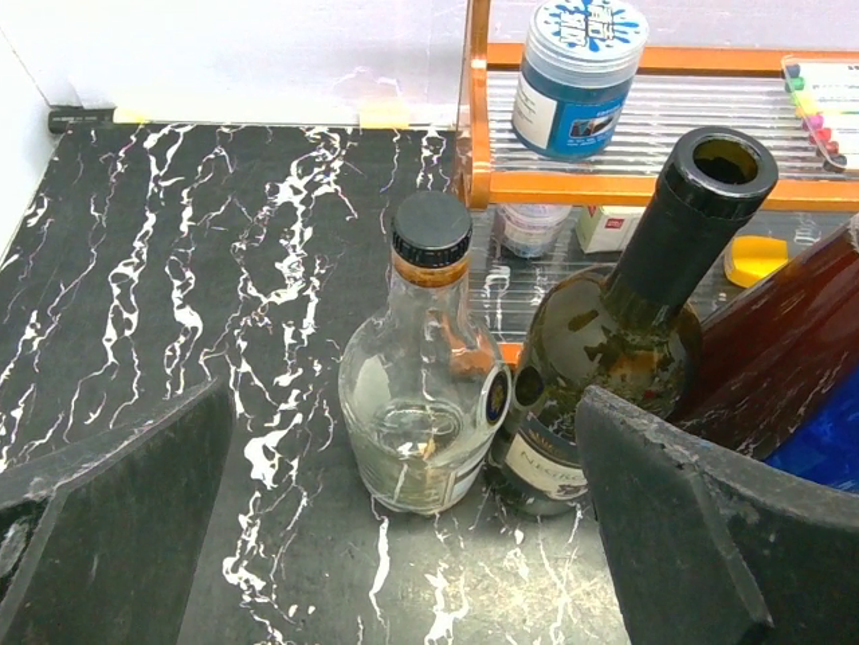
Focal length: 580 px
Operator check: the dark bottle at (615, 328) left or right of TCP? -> Right, judging by the image.
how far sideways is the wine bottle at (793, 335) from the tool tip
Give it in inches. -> Probably 6.2 in right.
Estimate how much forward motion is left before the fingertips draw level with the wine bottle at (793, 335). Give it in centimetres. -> Around 6.4 cm to go.
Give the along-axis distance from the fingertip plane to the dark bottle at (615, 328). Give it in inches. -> It's 2.5 in.
